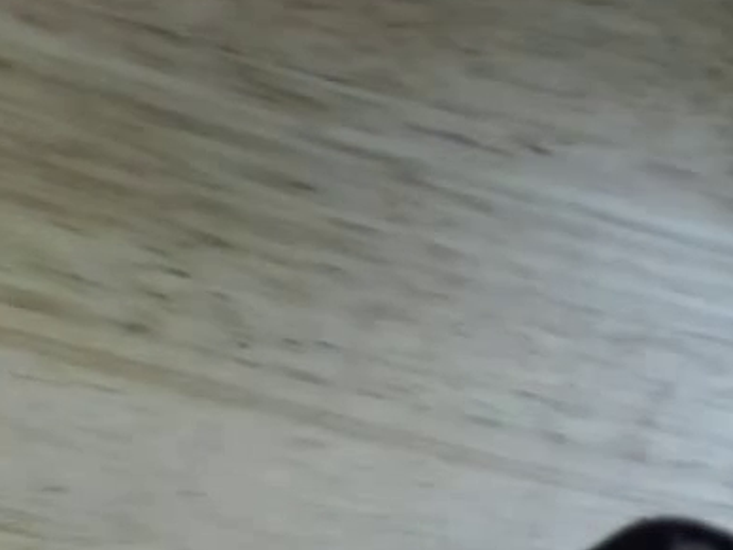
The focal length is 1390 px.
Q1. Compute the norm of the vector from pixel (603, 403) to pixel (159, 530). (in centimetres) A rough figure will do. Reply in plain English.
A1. Pixel (159, 530) lies at a distance from pixel (603, 403) of about 8 cm.

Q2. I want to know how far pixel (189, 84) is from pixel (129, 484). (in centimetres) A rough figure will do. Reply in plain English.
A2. The estimated distance from pixel (129, 484) to pixel (189, 84) is 7 cm.

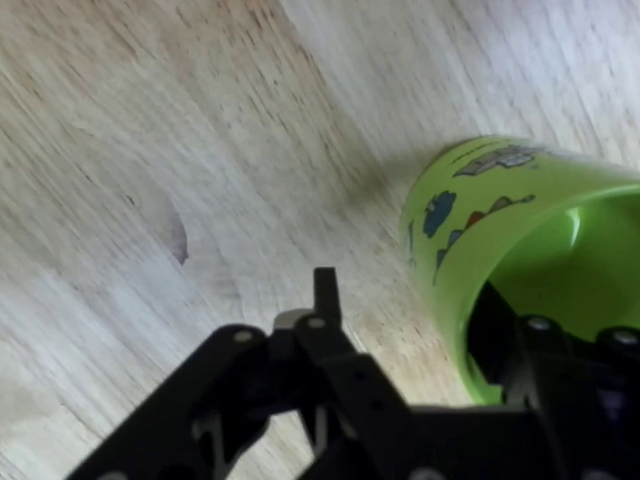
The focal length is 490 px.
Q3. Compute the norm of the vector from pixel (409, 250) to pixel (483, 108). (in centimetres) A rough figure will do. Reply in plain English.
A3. Pixel (483, 108) lies at a distance from pixel (409, 250) of about 7 cm.

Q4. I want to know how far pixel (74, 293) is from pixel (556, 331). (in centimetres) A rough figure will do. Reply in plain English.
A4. The estimated distance from pixel (556, 331) to pixel (74, 293) is 21 cm.

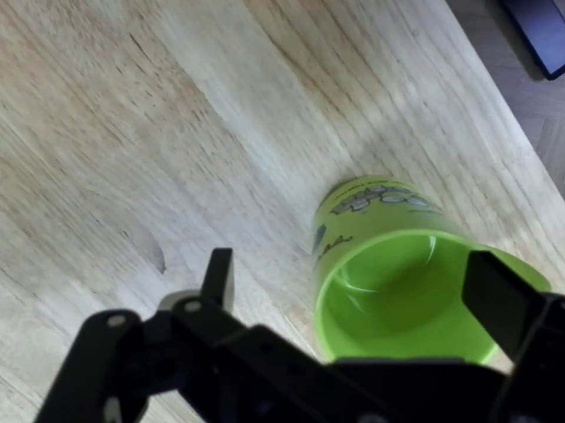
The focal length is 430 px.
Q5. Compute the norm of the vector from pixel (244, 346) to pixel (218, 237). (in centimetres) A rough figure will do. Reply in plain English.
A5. Pixel (218, 237) lies at a distance from pixel (244, 346) of about 20 cm.

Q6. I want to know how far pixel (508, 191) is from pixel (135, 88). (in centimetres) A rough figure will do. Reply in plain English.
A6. The estimated distance from pixel (135, 88) to pixel (508, 191) is 24 cm.

